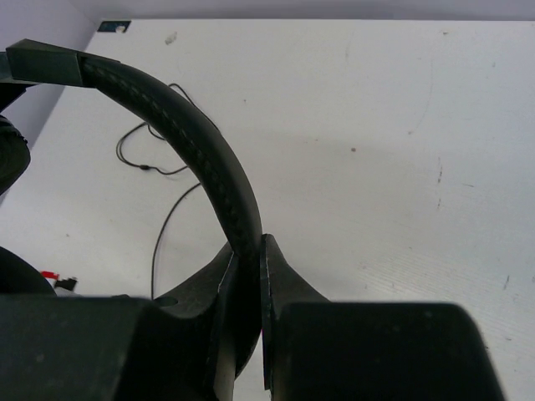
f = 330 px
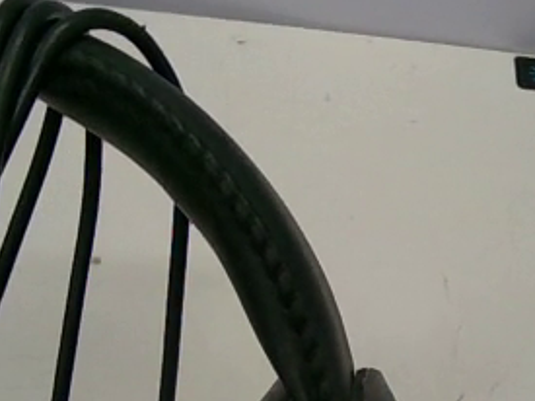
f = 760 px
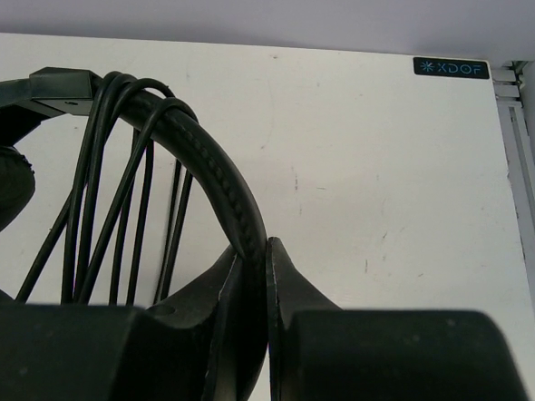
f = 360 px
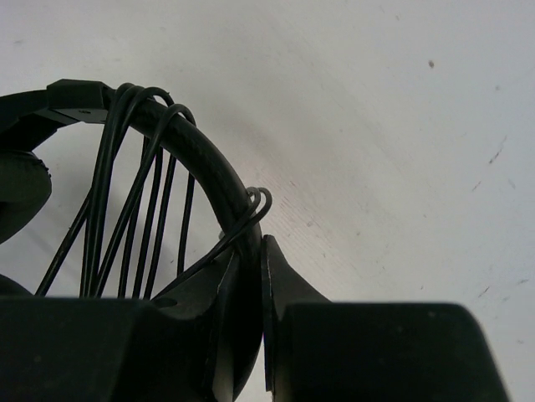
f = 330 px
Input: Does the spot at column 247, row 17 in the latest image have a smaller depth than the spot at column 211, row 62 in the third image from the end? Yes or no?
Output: Yes.
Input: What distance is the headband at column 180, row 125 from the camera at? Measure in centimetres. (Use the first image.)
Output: 10.3 cm.
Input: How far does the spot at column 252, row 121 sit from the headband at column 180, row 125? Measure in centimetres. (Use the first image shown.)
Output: 43.6 cm.
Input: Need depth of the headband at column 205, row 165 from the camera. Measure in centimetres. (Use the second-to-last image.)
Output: 11.8 cm.
